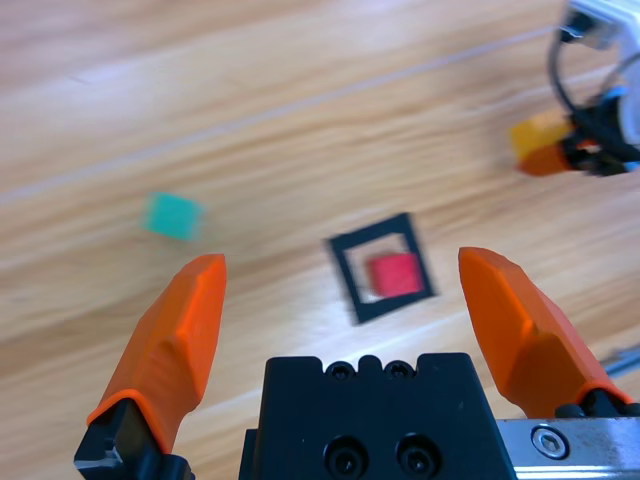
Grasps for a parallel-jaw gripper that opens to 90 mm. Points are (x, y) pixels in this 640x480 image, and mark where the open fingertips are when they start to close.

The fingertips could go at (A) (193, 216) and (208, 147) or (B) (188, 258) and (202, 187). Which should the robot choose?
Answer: B

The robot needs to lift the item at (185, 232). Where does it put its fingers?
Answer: [[141, 205], [215, 233]]

